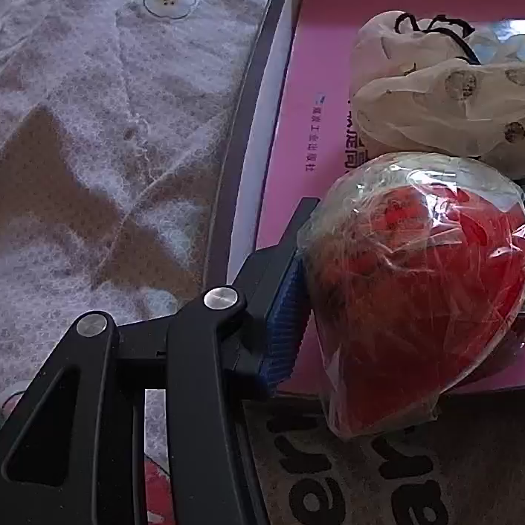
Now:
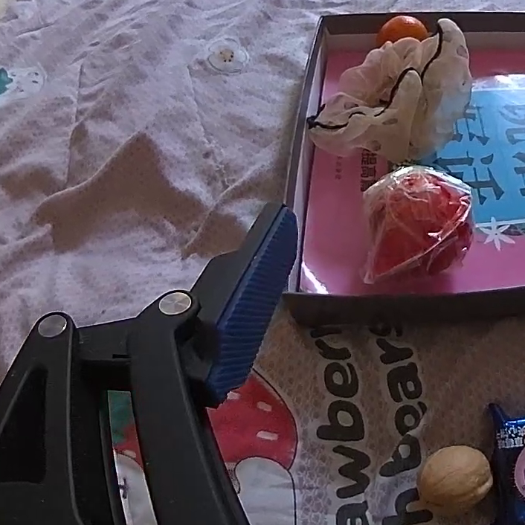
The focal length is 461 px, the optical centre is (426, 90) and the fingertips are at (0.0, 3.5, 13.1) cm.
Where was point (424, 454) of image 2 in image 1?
out of view
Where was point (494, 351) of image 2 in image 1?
out of view
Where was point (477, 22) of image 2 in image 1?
out of view
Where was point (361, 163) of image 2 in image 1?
[346, 145]
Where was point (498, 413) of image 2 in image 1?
out of view
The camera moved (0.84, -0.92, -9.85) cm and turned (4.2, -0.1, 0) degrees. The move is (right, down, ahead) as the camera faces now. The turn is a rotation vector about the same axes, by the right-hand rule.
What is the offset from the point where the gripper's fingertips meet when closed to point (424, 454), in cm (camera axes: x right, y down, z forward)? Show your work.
Match in image 1: out of view, so can't triangulate
Depth by eye ≈ 15.5 cm
Right of the camera ≈ -0.1 cm
Down from the camera ≈ 15.9 cm
From the fingertips = (right, down, depth) − fingertips = (-0.1, 15.9, 15.5) − (0.0, 3.5, 13.1) = (-0.1, 12.4, 2.4) cm
If I closed now, would that point be between the fingertips? no
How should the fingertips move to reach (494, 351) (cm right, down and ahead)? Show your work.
Match in image 1: out of view, so can't triangulate
Depth by eye ≈ 19.1 cm
Right of the camera ≈ 3.2 cm
Down from the camera ≈ 12.3 cm
From the fingertips = (right, down, depth) − fingertips = (3.2, 12.3, 19.1) − (0.0, 3.5, 13.1) = (3.2, 8.8, 6.0) cm
If I closed now, would that point be between the fingertips? no
